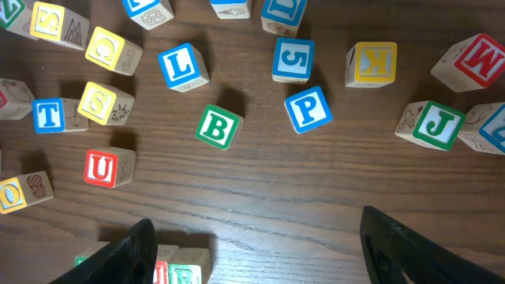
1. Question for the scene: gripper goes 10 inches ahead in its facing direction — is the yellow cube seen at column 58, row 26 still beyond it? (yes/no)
no
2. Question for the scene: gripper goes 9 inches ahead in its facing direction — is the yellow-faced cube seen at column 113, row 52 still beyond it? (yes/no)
no
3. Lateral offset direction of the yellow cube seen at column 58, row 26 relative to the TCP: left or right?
left
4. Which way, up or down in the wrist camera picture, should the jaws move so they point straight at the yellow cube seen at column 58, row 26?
up
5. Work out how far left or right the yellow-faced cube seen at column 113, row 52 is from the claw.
left by 4.7 inches
